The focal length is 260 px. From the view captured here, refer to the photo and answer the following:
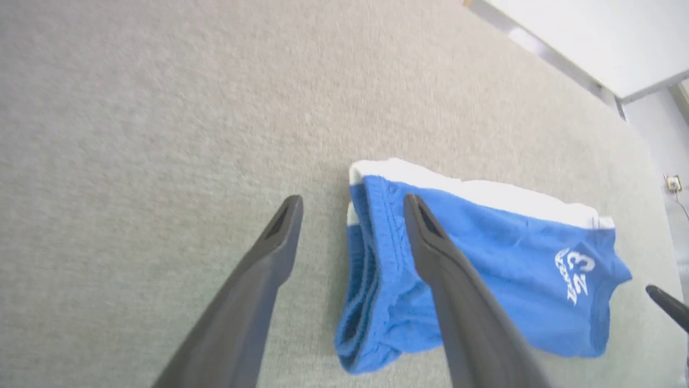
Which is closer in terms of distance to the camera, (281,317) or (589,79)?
(281,317)

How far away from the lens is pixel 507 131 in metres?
0.278

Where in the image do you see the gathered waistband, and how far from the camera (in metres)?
(371, 243), 0.156 metres

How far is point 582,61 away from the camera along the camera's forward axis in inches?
43.93

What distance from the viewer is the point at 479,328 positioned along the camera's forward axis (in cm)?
5.8

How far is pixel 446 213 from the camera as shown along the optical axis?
18.6 cm

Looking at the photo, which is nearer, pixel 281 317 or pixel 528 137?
pixel 281 317

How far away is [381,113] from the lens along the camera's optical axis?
213mm

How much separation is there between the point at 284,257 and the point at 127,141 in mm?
125

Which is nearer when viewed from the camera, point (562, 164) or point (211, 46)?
point (211, 46)

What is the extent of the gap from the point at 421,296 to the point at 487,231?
88 millimetres

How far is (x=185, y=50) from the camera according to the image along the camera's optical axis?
166 mm

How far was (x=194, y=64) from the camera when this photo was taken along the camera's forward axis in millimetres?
166

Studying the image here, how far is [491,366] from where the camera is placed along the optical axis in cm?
5.1

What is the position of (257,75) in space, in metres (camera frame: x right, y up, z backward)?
(-0.059, 0.075, -0.180)

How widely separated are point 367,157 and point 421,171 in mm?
43

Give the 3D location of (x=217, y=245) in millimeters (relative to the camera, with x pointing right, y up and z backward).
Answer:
(-71, -35, -149)

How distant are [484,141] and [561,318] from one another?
175mm
